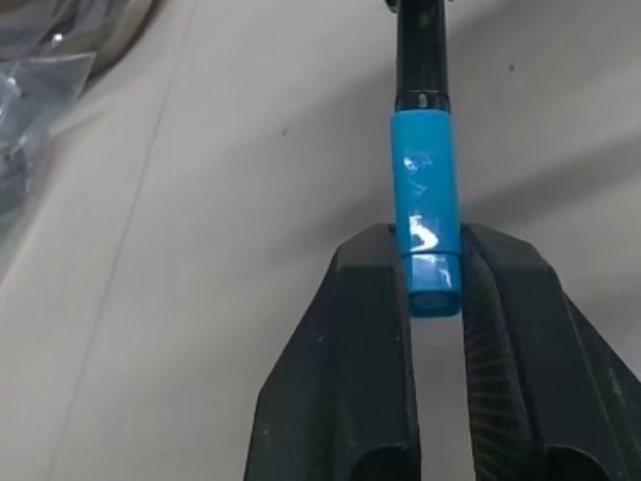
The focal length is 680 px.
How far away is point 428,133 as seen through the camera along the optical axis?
0.10 meters

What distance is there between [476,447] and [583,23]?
0.540 ft

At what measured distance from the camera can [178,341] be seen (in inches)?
9.68

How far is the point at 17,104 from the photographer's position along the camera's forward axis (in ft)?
1.38

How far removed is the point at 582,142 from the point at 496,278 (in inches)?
4.50

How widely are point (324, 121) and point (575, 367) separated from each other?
0.21m

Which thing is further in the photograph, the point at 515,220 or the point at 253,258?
the point at 253,258

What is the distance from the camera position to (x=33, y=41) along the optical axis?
0.49 m

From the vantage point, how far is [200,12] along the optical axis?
0.44m

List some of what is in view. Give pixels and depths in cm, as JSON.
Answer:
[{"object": "light-blue cap", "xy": [425, 200], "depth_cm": 9.6}]

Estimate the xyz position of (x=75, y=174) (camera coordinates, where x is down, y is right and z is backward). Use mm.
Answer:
(-40, -146, -410)

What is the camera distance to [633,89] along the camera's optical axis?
17.6 cm

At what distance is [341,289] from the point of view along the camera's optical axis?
0.263 feet

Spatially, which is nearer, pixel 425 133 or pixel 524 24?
pixel 425 133

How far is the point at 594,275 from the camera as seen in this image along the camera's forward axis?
153mm

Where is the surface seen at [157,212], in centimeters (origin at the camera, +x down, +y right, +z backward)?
(-1.3, -7.5, -31.6)

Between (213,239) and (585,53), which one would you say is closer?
(585,53)

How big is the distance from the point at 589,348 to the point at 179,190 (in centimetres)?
26.3
